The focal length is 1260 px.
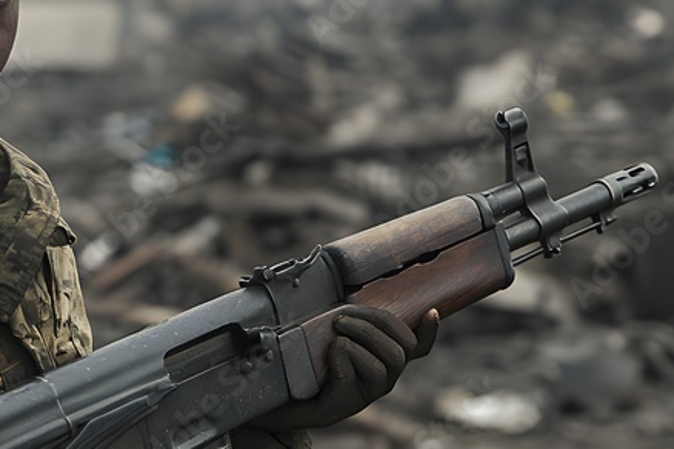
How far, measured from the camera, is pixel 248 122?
38.3 ft

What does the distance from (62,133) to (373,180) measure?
6.12m

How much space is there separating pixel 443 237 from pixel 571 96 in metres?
13.4

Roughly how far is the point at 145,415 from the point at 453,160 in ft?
29.0

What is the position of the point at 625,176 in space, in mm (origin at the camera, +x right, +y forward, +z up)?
(551, 2429, 93)

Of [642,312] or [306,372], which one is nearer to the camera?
[306,372]

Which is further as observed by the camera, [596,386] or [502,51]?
[502,51]

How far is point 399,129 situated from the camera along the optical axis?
13.0 metres

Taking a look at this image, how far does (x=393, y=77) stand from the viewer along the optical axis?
57.8 feet

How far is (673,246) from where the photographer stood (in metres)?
7.11

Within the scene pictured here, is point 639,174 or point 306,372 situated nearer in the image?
point 306,372

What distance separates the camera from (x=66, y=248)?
66.3 inches

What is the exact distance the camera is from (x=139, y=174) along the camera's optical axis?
10603 millimetres

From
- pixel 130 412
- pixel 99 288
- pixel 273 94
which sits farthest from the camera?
pixel 273 94

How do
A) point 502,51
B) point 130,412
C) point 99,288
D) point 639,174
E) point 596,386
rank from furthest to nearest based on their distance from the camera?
point 502,51
point 99,288
point 596,386
point 639,174
point 130,412

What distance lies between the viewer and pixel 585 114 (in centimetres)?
1398

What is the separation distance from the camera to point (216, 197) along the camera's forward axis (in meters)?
8.37

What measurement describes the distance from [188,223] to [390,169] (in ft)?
5.68

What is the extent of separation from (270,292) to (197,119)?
10.4 meters

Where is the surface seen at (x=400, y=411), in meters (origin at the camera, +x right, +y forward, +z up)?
(0.32, 6.29, -0.93)

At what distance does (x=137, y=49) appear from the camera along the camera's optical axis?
22.7 m

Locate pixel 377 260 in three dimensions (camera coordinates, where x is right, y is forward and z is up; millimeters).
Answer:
(64, 1991, -57)

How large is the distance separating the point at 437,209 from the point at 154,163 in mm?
8938
